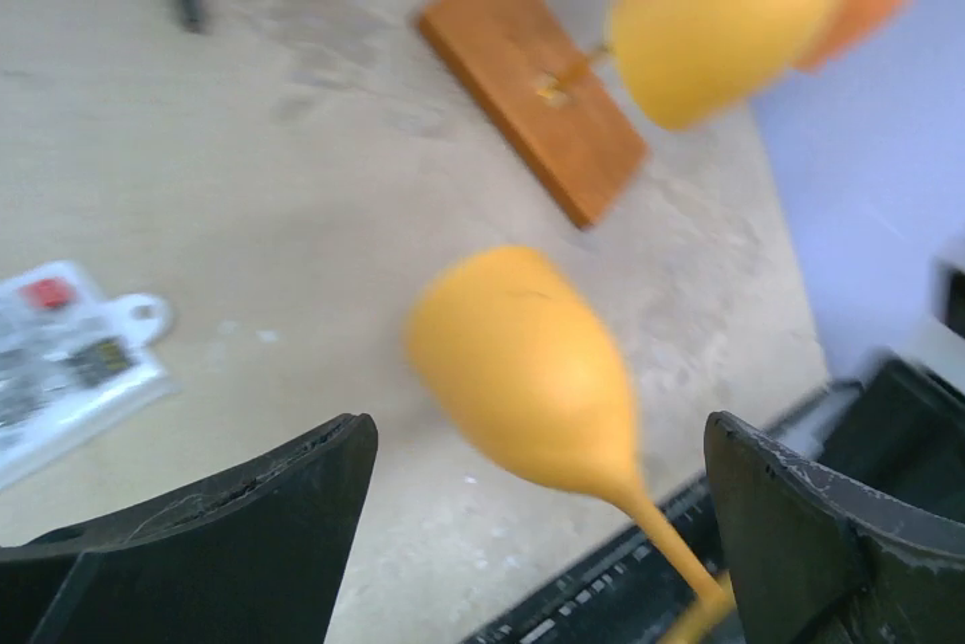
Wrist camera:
Is the plastic package located at <79, 374> on the gripper's right or left side?

left

What distance is the small red label from the robot's fingertips? Measure in millimeters. Digits only.

279

What is the depth gap between the gripper fingertips and the plastic package located at <79, 374>, along the approach direction only? Measure in millimeters. Digits only.

90

